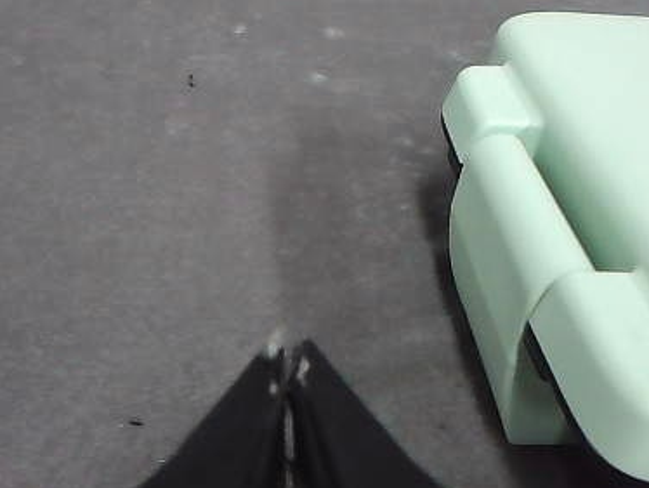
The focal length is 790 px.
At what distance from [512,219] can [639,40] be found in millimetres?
125

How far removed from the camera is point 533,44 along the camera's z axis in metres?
0.309

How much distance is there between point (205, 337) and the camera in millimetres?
290

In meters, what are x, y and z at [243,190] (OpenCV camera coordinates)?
(-0.038, -0.025, 0.366)

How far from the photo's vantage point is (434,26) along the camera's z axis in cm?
54.3

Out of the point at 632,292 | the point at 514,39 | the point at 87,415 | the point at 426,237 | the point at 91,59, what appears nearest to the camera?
the point at 632,292

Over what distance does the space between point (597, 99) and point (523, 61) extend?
0.040 metres

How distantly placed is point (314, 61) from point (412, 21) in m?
0.104

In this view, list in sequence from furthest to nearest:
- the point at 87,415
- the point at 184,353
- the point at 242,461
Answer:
the point at 184,353
the point at 87,415
the point at 242,461

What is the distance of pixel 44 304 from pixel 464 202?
6.33 inches

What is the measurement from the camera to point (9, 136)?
0.386 metres

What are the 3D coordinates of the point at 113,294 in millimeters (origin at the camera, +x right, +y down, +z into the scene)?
(-81, 19, 304)

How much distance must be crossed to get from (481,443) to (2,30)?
390 millimetres

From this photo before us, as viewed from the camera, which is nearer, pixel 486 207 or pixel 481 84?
pixel 486 207

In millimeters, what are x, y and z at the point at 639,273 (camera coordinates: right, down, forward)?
(82, 7, 212)

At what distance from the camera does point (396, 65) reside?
19.24 inches

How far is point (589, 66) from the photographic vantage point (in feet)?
0.966

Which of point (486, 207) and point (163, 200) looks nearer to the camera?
point (486, 207)

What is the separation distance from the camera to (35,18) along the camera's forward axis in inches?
19.78

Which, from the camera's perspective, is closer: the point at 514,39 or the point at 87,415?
the point at 87,415

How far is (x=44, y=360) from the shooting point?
0.275 meters

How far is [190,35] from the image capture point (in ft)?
1.642

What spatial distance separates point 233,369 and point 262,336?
19 millimetres
